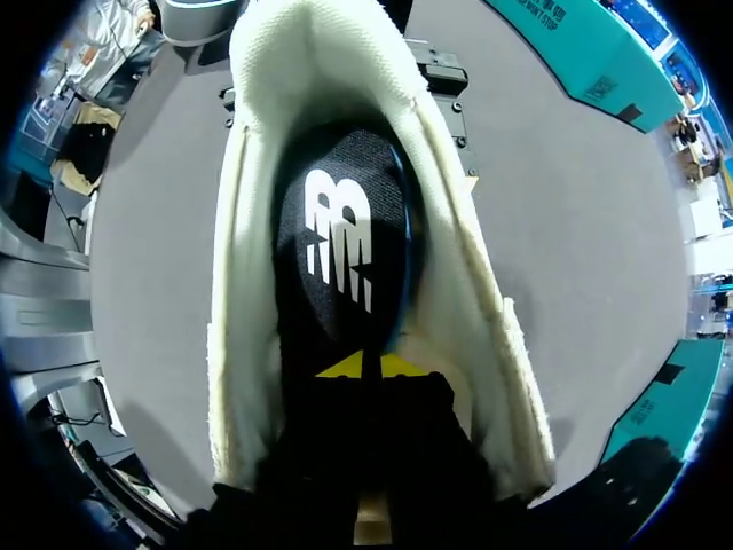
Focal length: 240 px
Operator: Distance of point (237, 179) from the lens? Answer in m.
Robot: 0.057 metres.
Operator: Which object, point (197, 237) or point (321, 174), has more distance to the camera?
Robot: Point (197, 237).
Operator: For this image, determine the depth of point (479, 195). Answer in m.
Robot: 0.149 metres.
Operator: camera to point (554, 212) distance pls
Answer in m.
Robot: 0.148 metres.
